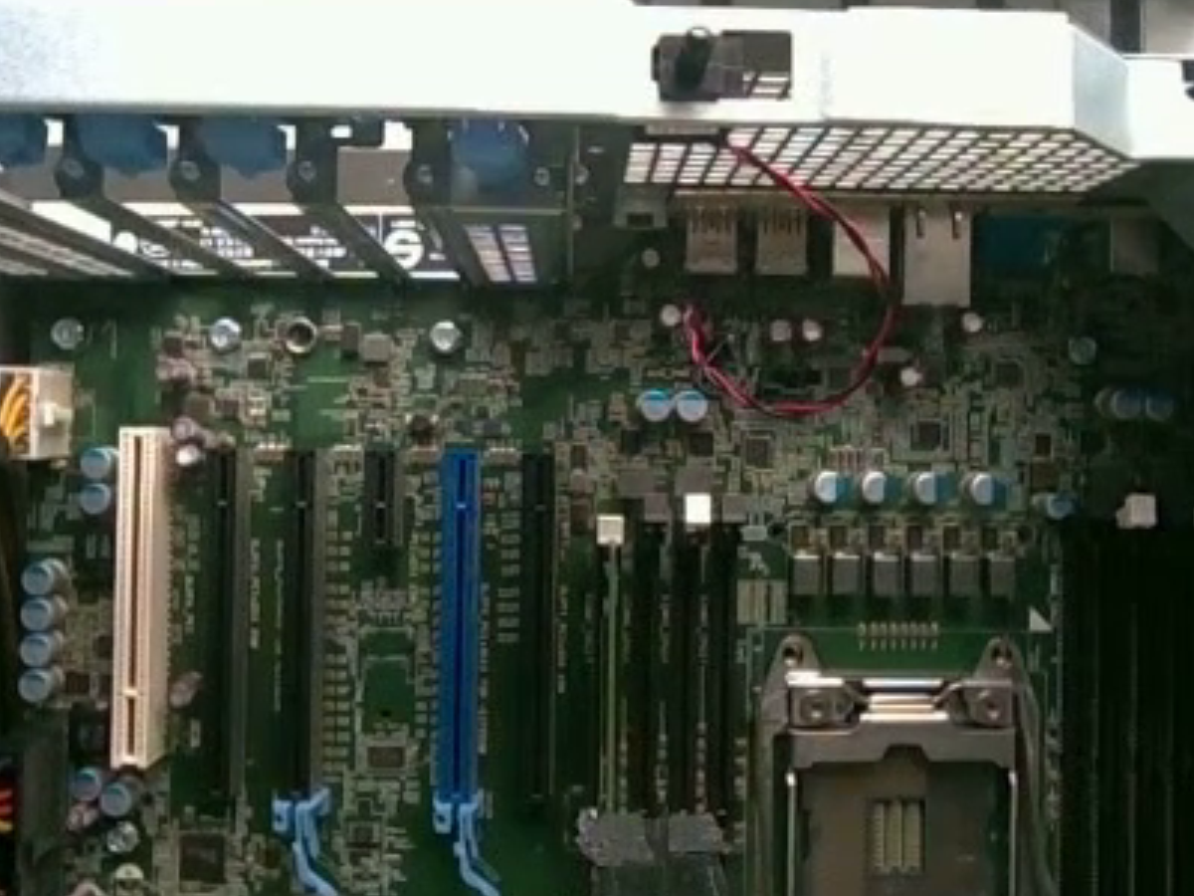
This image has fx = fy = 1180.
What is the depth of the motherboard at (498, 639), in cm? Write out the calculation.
Physical span ≈ 27.8 cm
Endpoints: (21, 678), (1062, 594)
Apparent span = √((1062 − 21)² + (678 − 594)²) = 1044 px
Depth = focal length × physical span ÷ apparent span = 1180 × 27.8 ÷ 1044 = 31.4 cm
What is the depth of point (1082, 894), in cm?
31.3
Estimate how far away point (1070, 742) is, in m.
0.32
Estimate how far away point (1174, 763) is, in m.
0.32
